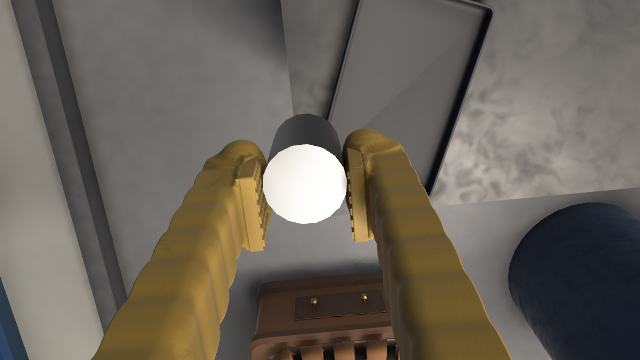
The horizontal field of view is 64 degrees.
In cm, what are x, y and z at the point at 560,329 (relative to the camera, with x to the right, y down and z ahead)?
(62.5, 38.9, 132.5)

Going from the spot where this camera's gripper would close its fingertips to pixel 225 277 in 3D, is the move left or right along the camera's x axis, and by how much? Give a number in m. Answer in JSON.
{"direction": "left", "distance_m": 0.024}

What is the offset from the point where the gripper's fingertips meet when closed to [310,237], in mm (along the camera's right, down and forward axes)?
(-24, 181, 1379)

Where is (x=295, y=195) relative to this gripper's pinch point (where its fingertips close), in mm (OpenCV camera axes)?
(-4, 6, -16)

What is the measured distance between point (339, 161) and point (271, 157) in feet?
0.095

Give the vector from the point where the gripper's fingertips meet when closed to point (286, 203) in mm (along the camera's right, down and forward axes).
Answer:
(-8, 10, -14)

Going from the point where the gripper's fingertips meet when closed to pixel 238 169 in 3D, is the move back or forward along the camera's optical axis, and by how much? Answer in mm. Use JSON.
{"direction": "back", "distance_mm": 25}

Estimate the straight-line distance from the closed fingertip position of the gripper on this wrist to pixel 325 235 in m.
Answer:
1.389

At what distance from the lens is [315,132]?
232 mm

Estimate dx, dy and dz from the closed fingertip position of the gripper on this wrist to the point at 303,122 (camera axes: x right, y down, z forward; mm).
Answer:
(-2, -29, 15)

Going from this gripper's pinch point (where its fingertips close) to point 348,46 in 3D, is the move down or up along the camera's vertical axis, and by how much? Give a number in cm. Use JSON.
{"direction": "up", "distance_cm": 14.0}

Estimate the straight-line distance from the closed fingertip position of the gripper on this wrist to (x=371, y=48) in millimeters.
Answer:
354

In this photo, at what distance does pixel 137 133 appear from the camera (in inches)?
58.62

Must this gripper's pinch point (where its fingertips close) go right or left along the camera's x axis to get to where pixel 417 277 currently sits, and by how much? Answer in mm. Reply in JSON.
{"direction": "right", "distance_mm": 29}

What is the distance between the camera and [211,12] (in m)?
1.381

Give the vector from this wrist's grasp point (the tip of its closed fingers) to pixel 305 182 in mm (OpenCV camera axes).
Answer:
(0, 1, -17)

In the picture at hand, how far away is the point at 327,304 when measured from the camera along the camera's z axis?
1.474 m

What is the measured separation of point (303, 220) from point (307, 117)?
0.200ft

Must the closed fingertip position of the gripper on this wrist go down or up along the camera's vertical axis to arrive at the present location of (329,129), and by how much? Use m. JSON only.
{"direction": "up", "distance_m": 0.026}

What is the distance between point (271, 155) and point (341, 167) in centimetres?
3.1
